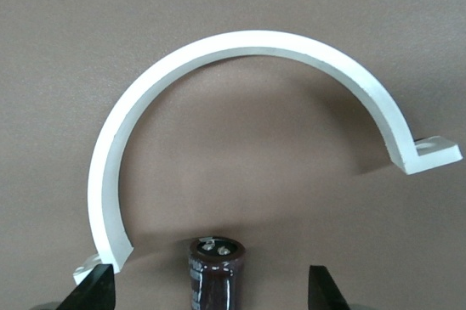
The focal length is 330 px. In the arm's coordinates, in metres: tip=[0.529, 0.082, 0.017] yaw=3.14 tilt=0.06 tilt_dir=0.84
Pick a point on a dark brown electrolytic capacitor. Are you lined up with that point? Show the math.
Dark brown electrolytic capacitor: pixel (213, 295)
Spot straight below the gripper: (211, 283)
Offset right in the image ≈ 0.001 m
Offset up in the image ≈ -0.005 m
Image right, in the arm's axes = (cos(yaw), sin(yaw)) = (cos(3.14), sin(3.14)) = (-1.000, 0.002)
Image up, in the arm's axes = (-sin(yaw), cos(yaw)) = (-0.002, -1.000)
Move = offset right × image right + offset up × image up = 0.001 × (-1.000, 0.002) + (-0.005) × (-0.002, -1.000) = (-0.001, 0.005) m
New position = tip + move = (0.529, 0.082) + (-0.001, 0.005) = (0.528, 0.087) m
Length of the move = √((-0.001)² + 0.005²) = 0.005 m
Lined up (within 0.02 m)? 0.005 < 0.02, so yes
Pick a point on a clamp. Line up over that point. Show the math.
Clamp: pixel (253, 42)
Spot straight below the gripper: (211, 283)
Offset right in the image ≈ 0.023 m
Offset up in the image ≈ 0.114 m
Image right, in the arm's axes = (cos(yaw), sin(yaw)) = (cos(3.14), sin(3.14)) = (-1.000, 0.002)
Image up, in the arm's axes = (-sin(yaw), cos(yaw)) = (-0.002, -1.000)
Move = offset right × image right + offset up × image up = 0.023 × (-1.000, 0.002) + 0.114 × (-0.002, -1.000) = (-0.023, -0.114) m
New position = tip + move = (0.529, 0.082) + (-0.023, -0.114) = (0.506, -0.032) m
Length of the move = √((-0.023)² + (-0.114)²) = 0.116 m
Already lined up (within 0.02 m)? 0.116 ≥ 0.02, so no
